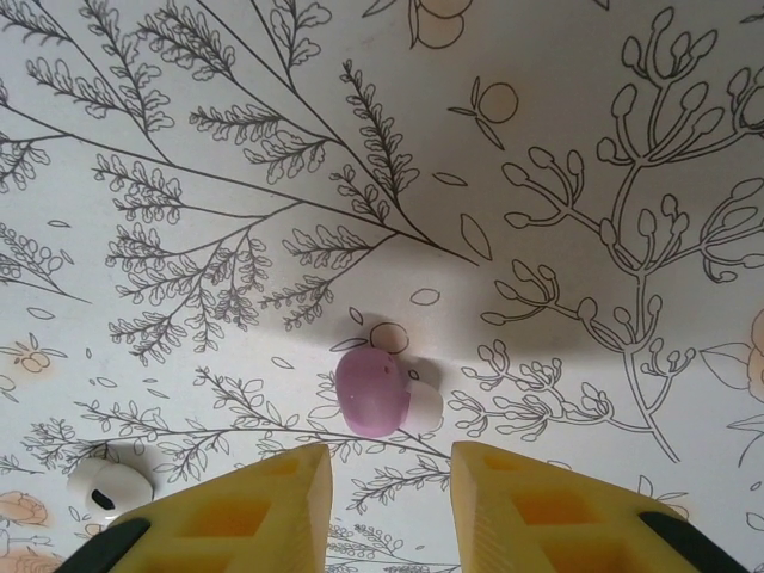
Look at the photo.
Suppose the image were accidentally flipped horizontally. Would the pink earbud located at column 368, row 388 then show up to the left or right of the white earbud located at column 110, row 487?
left
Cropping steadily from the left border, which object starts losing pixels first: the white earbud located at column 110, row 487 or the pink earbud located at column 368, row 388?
the white earbud
